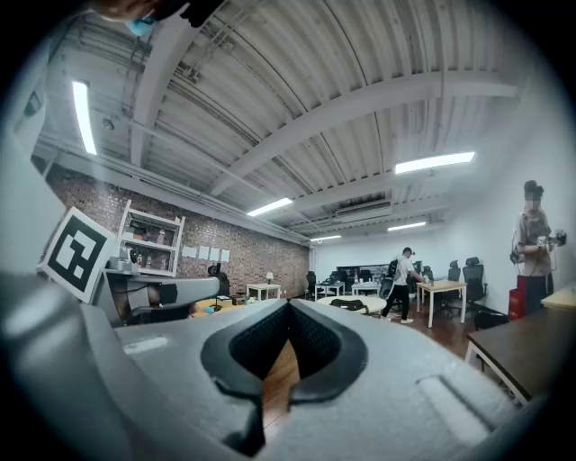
1. The spot at pixel (250, 176) or the spot at pixel (409, 169), which one's closer?
The spot at pixel (409, 169) is closer to the camera.
2. Range to the spot at pixel (297, 187)?
The spot at pixel (297, 187) sits about 2.9 m away.
3. How much farther from the viewer is the spot at pixel (368, 293) than the spot at pixel (308, 179)?
Close to 2.0 m.
4. Compute the depth of the spot at pixel (319, 286) in camera coordinates.
Close to 4.1 m.
5. Give the 3D distance separating the spot at pixel (297, 187) and the spot at pixel (319, 286).
3.0 m
6. The spot at pixel (302, 266): less than 3 m from camera? Return a boolean.
False
7. Say how far the spot at pixel (302, 266) is from the spot at pixel (250, 176).
Roughly 4.6 m.
